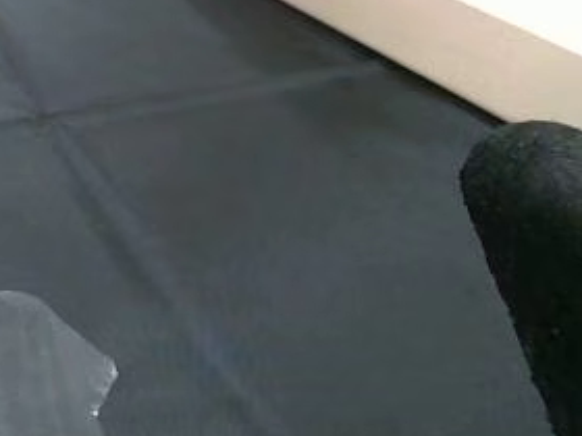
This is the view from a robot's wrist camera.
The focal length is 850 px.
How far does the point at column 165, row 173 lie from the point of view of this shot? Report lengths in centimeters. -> 26.4
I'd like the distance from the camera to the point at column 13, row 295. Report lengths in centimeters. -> 21.2
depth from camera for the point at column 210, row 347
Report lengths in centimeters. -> 21.2
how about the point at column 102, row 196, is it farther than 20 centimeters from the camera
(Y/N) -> Y
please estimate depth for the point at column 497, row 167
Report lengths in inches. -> 4.0
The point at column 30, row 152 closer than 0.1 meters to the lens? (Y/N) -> N
